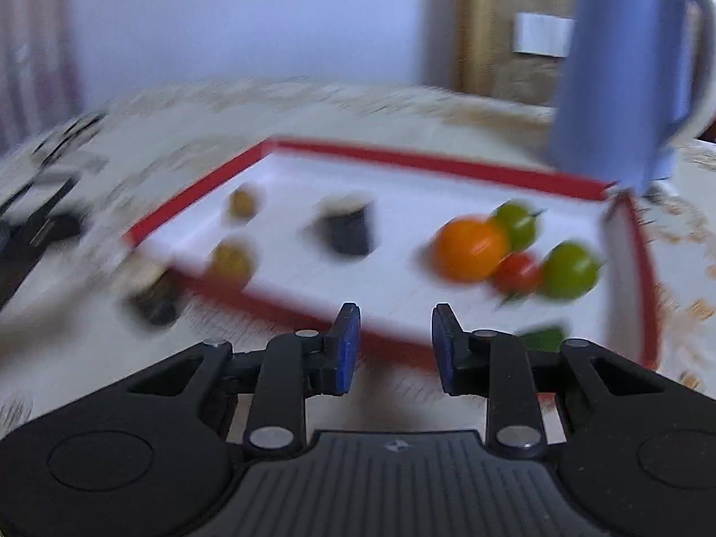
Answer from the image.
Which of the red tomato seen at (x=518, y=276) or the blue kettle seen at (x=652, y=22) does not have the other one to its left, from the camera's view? The red tomato
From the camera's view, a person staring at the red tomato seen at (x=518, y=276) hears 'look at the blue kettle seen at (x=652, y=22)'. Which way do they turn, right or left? Right
